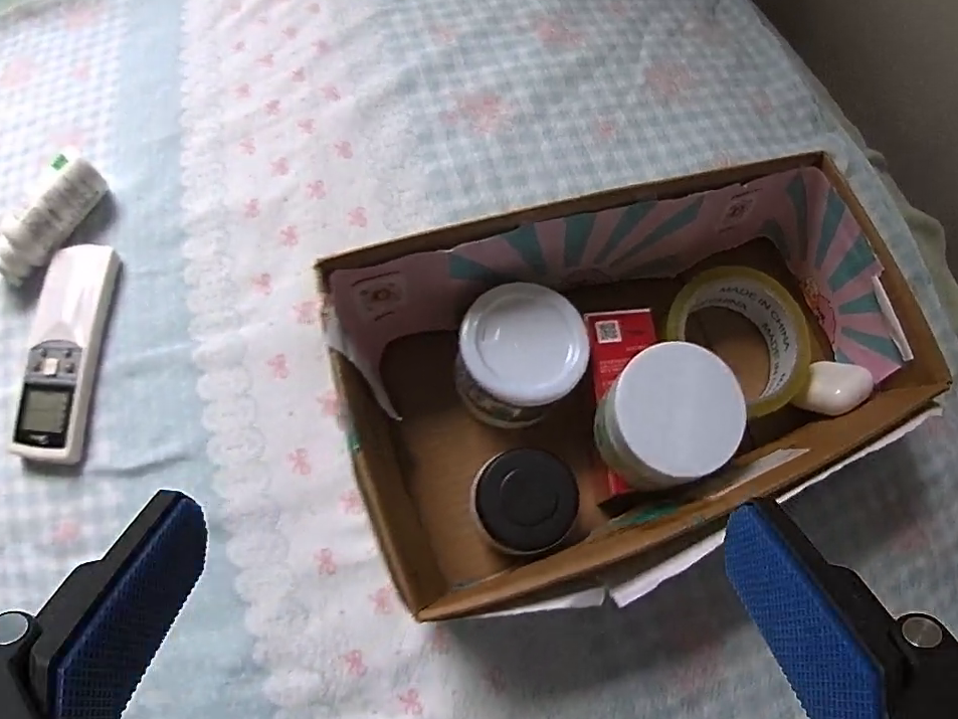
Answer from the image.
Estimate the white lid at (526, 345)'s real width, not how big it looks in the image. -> About 6.9 cm
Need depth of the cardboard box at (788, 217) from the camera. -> About 38.3 cm
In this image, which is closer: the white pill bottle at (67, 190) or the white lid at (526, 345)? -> The white lid
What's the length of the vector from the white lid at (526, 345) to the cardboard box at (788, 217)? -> About 21.6 cm
